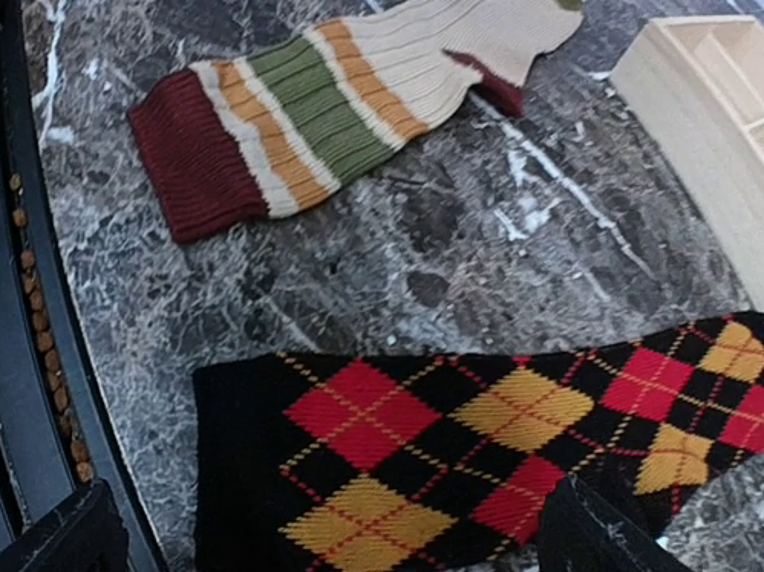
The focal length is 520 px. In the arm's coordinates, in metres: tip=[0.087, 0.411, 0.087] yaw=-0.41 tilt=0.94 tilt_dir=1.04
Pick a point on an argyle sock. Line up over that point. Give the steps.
Argyle sock: pixel (349, 468)
Going straight down, the gripper lands at: (298, 529)
Offset right in the image ≈ 0.017 m
Offset up in the image ≈ 0.021 m
Image right, in the arm's axes = (cos(yaw), sin(yaw)) = (cos(-0.41), sin(-0.41)) = (0.917, -0.399)
Image up, in the arm's axes = (-sin(yaw), cos(yaw)) = (0.399, 0.917)
Move = offset right × image right + offset up × image up = 0.017 × (0.917, -0.399) + 0.021 × (0.399, 0.917) = (0.024, 0.012) m
New position = tip + move = (0.087, 0.411) + (0.024, 0.012) = (0.111, 0.423) m
Length of the move = √(0.024² + 0.012²) = 0.027 m
Lined up before moving (within 0.02 m)? 0.027 ≥ 0.02, so no
